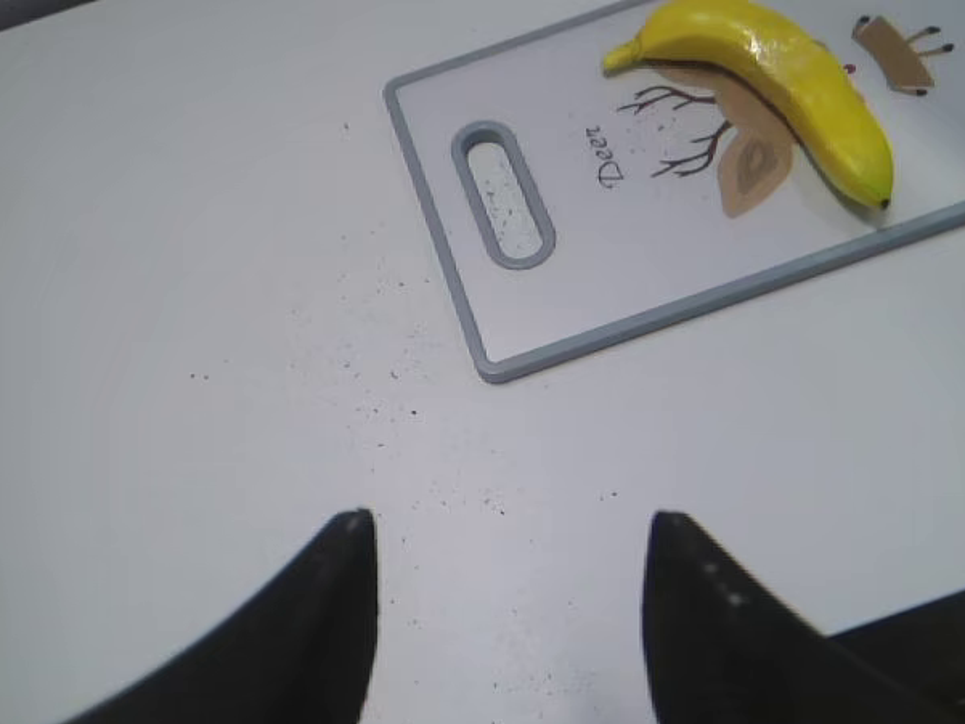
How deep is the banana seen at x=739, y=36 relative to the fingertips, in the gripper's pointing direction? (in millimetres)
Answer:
388
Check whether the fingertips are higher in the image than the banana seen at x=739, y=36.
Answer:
no
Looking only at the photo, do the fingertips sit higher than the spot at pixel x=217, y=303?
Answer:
no
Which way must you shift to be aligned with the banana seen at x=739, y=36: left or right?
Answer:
right
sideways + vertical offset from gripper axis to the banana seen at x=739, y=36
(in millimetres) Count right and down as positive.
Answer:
[134, -88]
